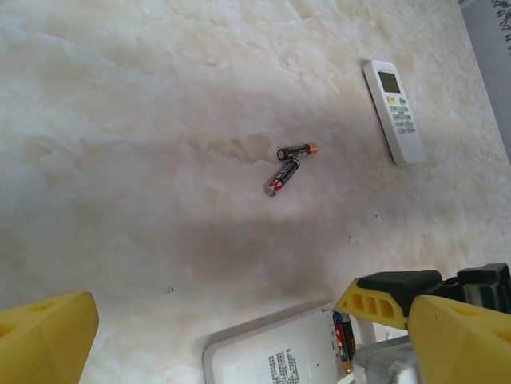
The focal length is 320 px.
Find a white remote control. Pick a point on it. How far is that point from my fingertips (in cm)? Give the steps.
Where the fingertips would meet: at (252, 309), depth ≈ 9.4 cm
White remote control: at (386, 86), depth ≈ 37.2 cm
Ahead = object depth − fingertip depth = 37.2 − 9.4 = 27.8 cm
Right of the fingertips ≈ 16.1 cm
Down from the fingertips ≈ -16.4 cm
Total distance = √(ahead² + right² + down²) = √(27.8² + 16.1² + (-16.4)²) = 36.1 cm
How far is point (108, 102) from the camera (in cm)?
20.3
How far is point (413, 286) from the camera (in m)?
0.172
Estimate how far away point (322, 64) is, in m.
0.340
